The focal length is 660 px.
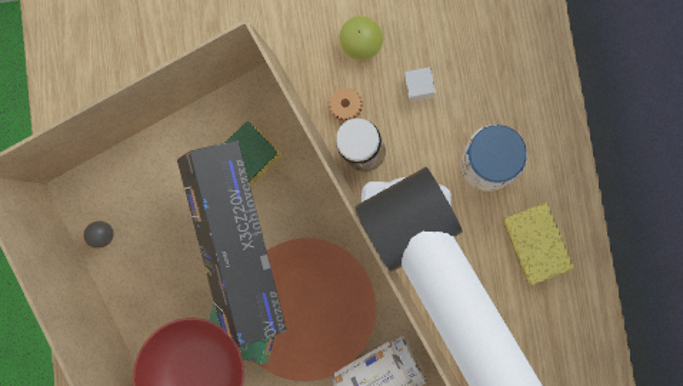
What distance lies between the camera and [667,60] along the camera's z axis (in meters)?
0.76

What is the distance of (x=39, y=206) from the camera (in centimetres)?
99.9

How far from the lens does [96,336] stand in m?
0.95

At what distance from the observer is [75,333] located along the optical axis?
0.91 metres

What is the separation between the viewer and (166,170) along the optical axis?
1.03 meters

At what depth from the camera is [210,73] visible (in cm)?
95.6

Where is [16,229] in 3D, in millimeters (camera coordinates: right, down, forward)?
(-418, 46, 914)

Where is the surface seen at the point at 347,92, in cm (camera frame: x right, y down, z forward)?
(1.1, -15.1, 98.4)

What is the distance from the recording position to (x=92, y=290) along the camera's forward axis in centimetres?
100.9

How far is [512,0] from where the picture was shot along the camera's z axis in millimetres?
984

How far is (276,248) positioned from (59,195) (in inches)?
13.49

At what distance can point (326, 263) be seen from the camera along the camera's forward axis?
981 millimetres

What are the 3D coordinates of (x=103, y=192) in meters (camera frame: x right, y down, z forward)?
(-0.353, -0.003, 1.037)
